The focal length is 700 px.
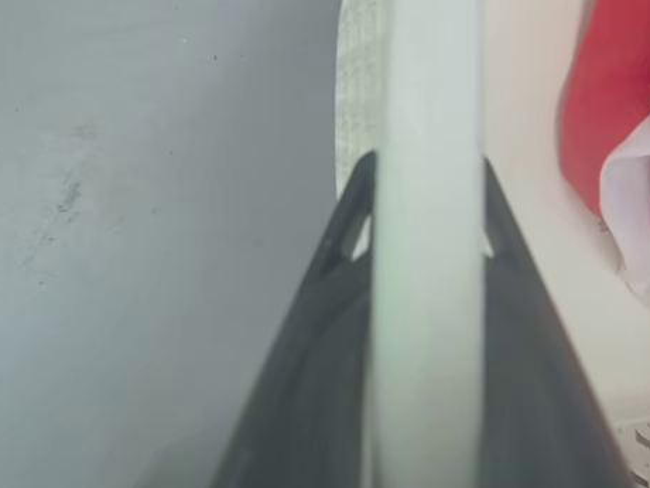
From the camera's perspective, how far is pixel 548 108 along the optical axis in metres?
0.26

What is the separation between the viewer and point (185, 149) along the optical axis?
0.27 m

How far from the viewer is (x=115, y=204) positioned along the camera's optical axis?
26.6 cm

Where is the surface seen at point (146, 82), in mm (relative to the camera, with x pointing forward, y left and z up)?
(260, 65, 59)

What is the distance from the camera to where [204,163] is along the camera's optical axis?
0.27 meters

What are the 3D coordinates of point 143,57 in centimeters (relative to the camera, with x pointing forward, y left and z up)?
(25.8, 6.6, 6.8)

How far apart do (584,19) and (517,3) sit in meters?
0.03

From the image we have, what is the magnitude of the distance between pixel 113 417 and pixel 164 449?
0.073 ft

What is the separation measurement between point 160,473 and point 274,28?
0.17m

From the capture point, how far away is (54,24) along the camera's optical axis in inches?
9.95

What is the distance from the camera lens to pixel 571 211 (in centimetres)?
26.3

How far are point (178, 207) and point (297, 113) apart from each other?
0.06 meters

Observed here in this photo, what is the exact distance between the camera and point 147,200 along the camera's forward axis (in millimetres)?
267

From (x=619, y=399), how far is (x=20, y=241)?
0.761 feet

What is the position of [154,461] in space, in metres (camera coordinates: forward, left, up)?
(0.286, 0.062, -0.079)

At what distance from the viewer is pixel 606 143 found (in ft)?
0.78

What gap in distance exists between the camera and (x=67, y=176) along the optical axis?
262mm
